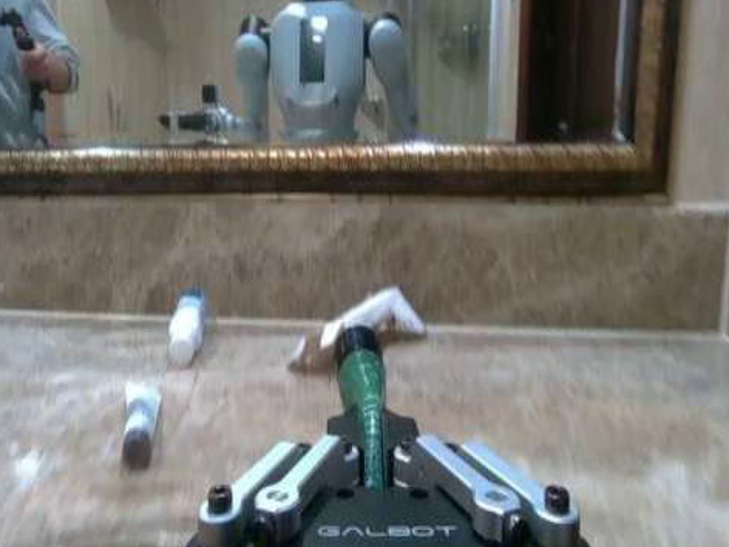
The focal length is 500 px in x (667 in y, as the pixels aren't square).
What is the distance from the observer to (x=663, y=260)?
0.632 m

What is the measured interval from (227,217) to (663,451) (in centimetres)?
52.4

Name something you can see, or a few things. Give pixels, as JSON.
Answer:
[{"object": "dark green tube", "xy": [359, 385]}]

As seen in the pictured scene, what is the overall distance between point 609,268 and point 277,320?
1.412 ft

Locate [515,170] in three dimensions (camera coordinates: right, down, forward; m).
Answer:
(0.183, -0.094, 0.621)

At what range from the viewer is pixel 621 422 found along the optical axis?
445mm

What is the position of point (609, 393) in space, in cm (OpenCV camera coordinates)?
(23.6, 8.7, 49.5)

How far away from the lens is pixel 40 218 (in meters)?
0.689

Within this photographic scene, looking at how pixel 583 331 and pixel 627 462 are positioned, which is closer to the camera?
pixel 627 462

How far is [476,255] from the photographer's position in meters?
0.649

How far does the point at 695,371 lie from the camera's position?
542 mm

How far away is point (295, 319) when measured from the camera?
2.233 ft

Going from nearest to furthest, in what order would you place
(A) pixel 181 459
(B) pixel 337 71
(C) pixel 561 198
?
(A) pixel 181 459 < (C) pixel 561 198 < (B) pixel 337 71

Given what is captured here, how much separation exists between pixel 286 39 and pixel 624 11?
0.962 meters

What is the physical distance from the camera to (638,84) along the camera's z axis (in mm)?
599

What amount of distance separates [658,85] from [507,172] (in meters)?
0.187

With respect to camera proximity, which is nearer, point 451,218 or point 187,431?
point 187,431

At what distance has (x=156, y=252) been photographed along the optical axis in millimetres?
684
